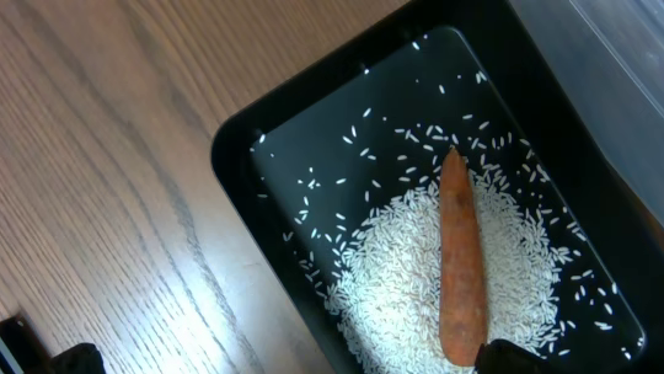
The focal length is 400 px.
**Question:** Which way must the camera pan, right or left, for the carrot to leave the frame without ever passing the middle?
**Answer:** left

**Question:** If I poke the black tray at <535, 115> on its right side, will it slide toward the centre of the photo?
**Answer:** yes

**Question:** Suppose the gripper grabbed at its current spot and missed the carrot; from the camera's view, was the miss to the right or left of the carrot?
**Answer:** left

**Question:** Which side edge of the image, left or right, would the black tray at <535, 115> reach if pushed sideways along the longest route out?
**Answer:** left

